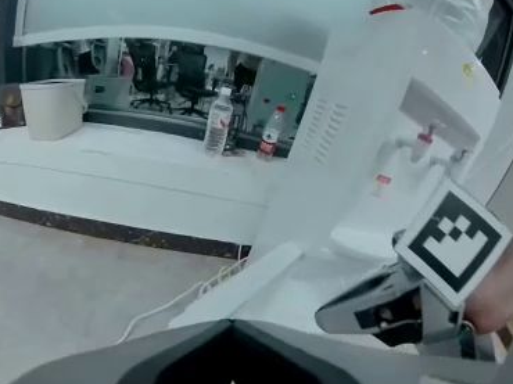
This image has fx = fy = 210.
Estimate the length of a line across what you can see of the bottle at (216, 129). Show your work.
Real size ≈ 22.1 cm
Opposite edges: (212, 156), (225, 88)
Apparent size = √((225 - 212)² + (156 - 88)²) = 69 px
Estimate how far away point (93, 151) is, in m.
0.579
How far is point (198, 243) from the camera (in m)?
0.812
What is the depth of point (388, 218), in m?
0.379
